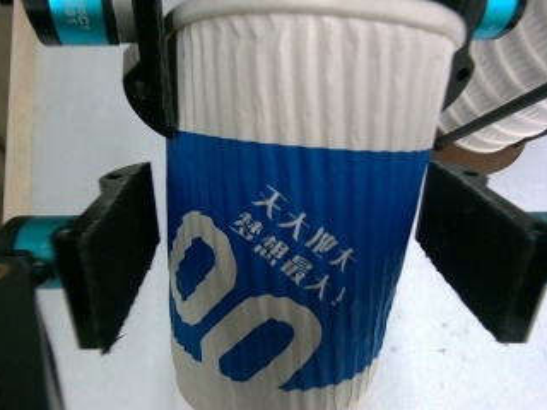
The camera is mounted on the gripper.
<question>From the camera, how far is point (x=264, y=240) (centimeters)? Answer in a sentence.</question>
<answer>The camera depth at point (x=264, y=240) is 6.7 centimetres.</answer>
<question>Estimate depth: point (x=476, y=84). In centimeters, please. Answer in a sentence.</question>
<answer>The image puts point (x=476, y=84) at a depth of 21.1 centimetres.</answer>
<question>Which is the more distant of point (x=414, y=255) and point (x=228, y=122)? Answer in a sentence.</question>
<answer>Of the two, point (x=414, y=255) and point (x=228, y=122), the farther is point (x=414, y=255).</answer>
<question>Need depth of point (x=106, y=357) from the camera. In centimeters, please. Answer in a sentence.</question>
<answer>Point (x=106, y=357) is at a depth of 17.7 centimetres.</answer>
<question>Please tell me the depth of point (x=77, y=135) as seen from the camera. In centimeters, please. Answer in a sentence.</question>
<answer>The distance between the lens and point (x=77, y=135) is 19.5 centimetres.</answer>
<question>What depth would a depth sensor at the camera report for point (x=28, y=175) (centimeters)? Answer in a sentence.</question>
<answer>The camera sees point (x=28, y=175) at a depth of 18.5 centimetres.</answer>
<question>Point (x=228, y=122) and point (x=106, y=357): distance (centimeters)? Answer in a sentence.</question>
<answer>Measured in 3D, the distance from point (x=228, y=122) to point (x=106, y=357) is 15.9 centimetres.</answer>
